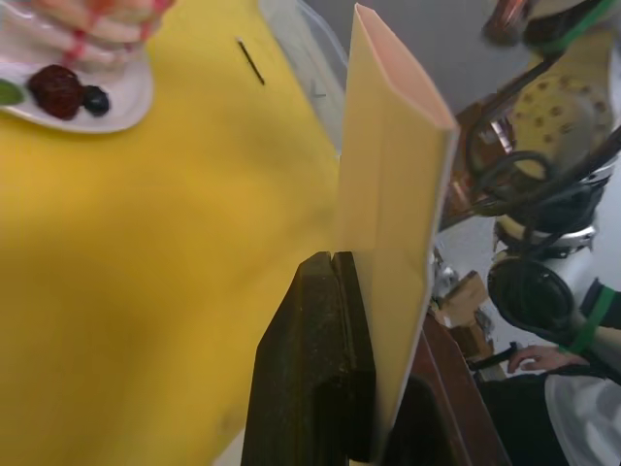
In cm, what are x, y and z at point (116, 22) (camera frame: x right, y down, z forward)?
(-8.0, -8.4, 15.2)

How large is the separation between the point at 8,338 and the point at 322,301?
11.1cm

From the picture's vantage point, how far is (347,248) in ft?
0.257

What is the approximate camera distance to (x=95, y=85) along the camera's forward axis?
0.556ft

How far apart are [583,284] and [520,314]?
1.95 inches

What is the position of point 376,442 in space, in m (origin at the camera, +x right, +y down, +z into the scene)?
(0.009, 0.033, 0.060)

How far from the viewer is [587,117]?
21.1 cm

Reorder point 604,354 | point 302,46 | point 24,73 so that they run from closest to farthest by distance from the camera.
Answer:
point 24,73 → point 604,354 → point 302,46

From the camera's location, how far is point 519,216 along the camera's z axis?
0.909ft

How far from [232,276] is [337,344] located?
161 mm

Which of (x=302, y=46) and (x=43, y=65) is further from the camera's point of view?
(x=302, y=46)

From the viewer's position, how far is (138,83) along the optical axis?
203mm

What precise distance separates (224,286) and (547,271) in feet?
0.781

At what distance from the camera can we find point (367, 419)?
0.060 m

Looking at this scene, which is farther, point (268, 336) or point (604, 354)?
point (604, 354)

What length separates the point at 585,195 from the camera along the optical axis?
24.8cm

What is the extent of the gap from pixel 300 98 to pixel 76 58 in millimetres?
316

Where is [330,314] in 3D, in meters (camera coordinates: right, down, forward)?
(0.002, 0.014, 0.065)

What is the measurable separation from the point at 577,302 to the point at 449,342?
11.24 inches

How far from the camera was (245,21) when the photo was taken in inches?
16.38

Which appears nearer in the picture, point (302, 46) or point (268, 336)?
point (268, 336)

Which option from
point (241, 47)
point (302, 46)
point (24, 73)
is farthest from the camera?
point (302, 46)

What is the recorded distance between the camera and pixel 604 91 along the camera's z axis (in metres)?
0.202
